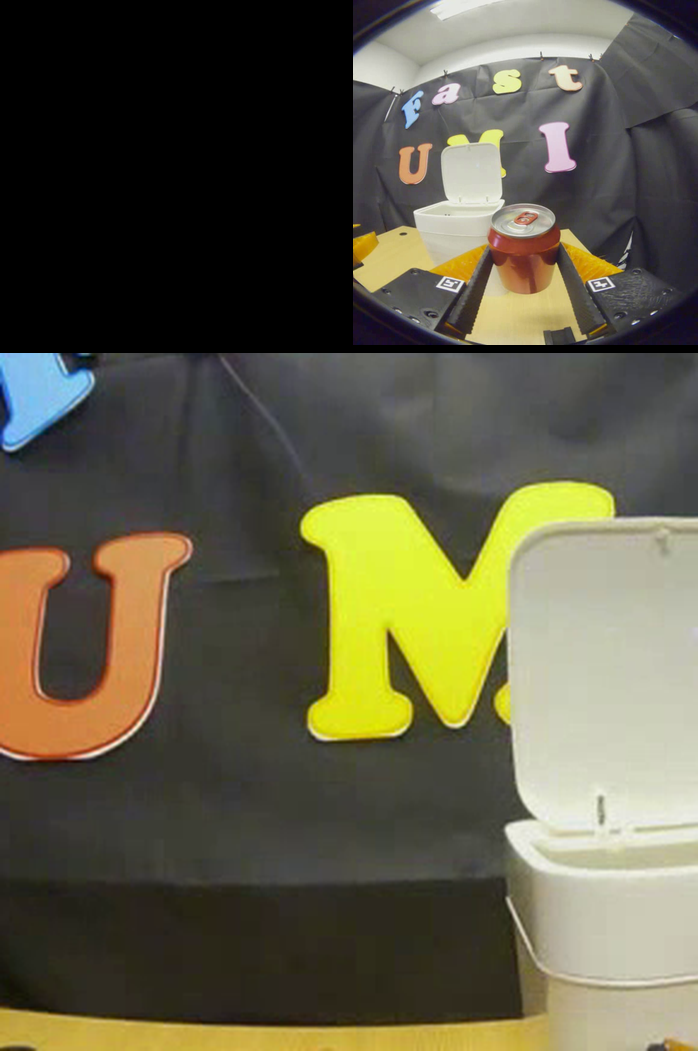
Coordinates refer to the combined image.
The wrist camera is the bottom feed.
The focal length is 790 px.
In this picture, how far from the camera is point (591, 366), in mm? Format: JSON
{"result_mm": 800}
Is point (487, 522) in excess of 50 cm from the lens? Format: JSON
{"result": true}
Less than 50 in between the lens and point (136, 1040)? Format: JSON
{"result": true}
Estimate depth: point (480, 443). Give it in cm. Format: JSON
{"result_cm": 79.7}
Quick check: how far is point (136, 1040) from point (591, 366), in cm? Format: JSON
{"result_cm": 96.2}
